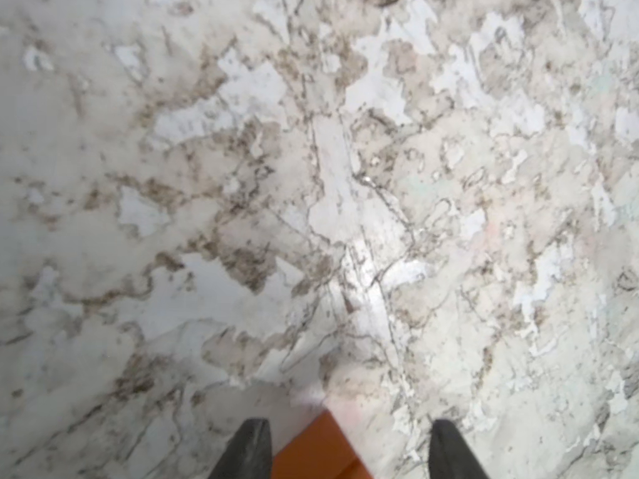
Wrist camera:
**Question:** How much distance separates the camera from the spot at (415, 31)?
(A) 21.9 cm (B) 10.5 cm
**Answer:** (B)

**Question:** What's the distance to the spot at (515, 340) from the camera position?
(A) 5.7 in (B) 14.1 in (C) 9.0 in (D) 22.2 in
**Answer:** (A)

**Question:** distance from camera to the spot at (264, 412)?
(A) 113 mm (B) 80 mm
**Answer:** (A)

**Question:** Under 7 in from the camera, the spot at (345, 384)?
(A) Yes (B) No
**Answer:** (A)

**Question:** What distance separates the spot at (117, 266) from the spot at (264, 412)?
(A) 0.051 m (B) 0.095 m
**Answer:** (A)

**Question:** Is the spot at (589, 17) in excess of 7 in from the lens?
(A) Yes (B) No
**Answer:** (B)

